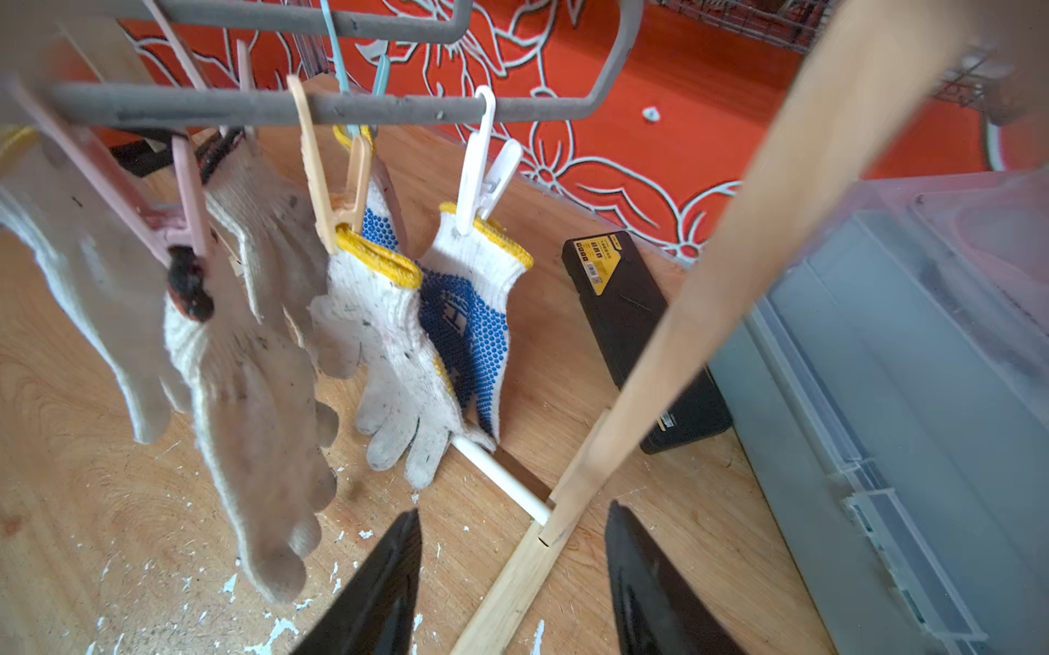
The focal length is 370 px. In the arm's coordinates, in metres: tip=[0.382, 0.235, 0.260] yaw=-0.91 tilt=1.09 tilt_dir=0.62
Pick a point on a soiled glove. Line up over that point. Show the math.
Soiled glove: pixel (264, 426)
Where the gripper would land: (493, 579)
Gap right in the image ≈ -0.116 m
Gap up in the image ≈ 0.050 m
Image right, in the arm's axes = (cos(yaw), sin(yaw)) = (cos(-0.91), sin(-0.91)) = (0.614, -0.790)
Image up, in the arm's axes = (-sin(yaw), cos(yaw)) = (0.790, 0.614)
Move = gap right × image right + gap up × image up = -0.116 × (0.614, -0.790) + 0.050 × (0.790, 0.614) = (-0.032, 0.122) m
Target = tip + move = (0.382, 0.235) + (-0.032, 0.122) = (0.350, 0.357) m
Length of the move = √((-0.032)² + 0.122²) = 0.126 m
Lined up already (within 0.02 m)? 0.126 ≥ 0.02, so no
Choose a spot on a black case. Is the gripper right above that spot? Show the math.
Black case: pixel (624, 312)
Where the gripper would land: (493, 579)
Gap right in the image ≈ 0.135 m
Gap up in the image ≈ 0.229 m
Image right, in the arm's axes = (cos(yaw), sin(yaw)) = (cos(-0.91), sin(-0.91)) = (0.614, -0.790)
Image up, in the arm's axes = (-sin(yaw), cos(yaw)) = (0.790, 0.614)
Move = gap right × image right + gap up × image up = 0.135 × (0.614, -0.790) + 0.229 × (0.790, 0.614) = (0.264, 0.034) m
Target = tip + move = (0.382, 0.235) + (0.264, 0.034) = (0.646, 0.269) m
Length of the move = √(0.264² + 0.034²) = 0.266 m
Lined up (within 0.02 m)? 0.266 ≥ 0.02, so no
